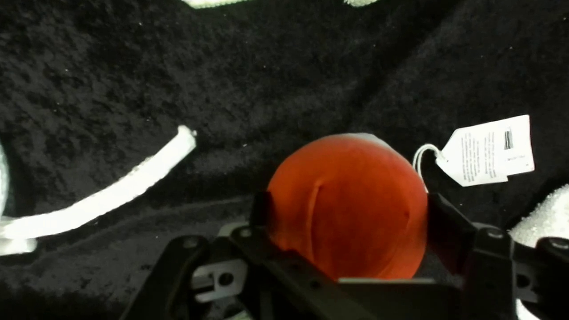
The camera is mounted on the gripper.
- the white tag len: 5.1 centimeters
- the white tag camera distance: 18.4 centimeters
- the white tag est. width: 3.4 centimeters
